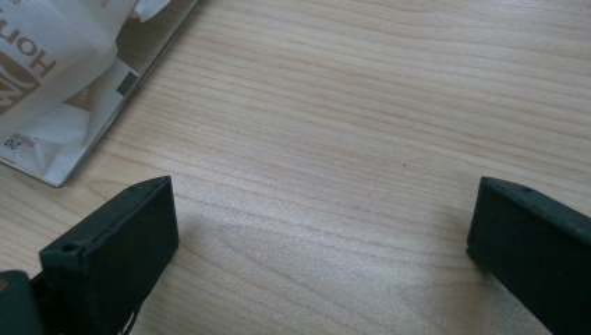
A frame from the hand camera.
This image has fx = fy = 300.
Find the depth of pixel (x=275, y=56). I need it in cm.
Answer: 13.1
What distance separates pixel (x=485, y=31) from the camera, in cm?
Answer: 13.6
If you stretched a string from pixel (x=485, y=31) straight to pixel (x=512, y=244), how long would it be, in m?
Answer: 0.112
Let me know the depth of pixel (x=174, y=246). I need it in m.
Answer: 0.083
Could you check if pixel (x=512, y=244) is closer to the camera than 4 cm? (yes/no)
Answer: No.
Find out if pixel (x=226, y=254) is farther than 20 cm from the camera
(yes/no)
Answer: No.
